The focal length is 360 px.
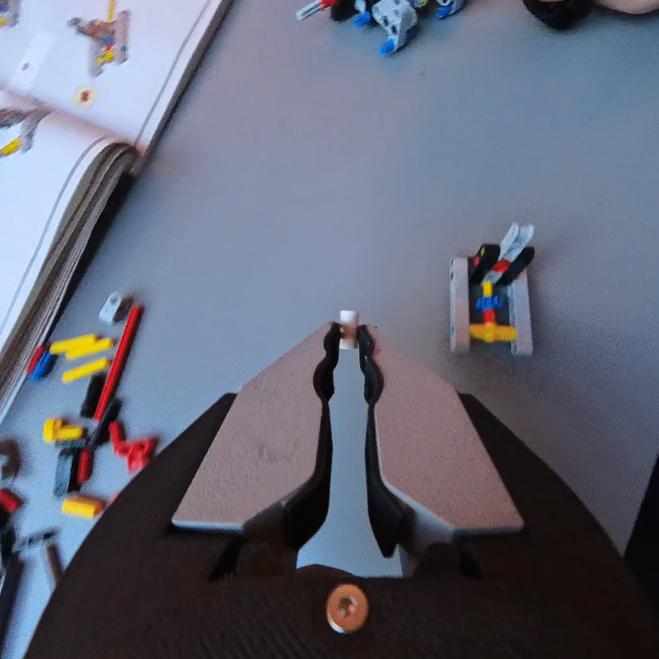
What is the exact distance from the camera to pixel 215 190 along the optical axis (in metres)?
0.224

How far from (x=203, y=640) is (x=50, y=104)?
11.81 inches

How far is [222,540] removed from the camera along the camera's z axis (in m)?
0.060

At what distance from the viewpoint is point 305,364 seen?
107 millimetres

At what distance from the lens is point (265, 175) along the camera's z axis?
0.736ft

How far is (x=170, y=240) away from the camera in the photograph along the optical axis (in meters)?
0.217

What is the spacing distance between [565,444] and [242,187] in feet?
0.760

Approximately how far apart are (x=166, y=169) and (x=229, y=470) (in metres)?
0.213

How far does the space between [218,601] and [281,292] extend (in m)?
0.169

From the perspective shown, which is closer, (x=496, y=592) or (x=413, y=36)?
(x=496, y=592)

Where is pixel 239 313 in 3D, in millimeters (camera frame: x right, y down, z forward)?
(-50, -8, 204)

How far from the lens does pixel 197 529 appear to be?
0.204ft

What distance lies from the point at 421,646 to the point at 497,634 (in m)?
0.010

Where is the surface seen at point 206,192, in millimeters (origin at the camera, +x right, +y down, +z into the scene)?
(-72, -79, 223)

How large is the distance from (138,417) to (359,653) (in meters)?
0.184

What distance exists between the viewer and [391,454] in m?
0.075

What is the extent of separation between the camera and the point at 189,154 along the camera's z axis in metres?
0.231

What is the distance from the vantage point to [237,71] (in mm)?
243

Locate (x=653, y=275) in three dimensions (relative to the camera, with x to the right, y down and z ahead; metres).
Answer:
(0.184, -0.030, 0.195)
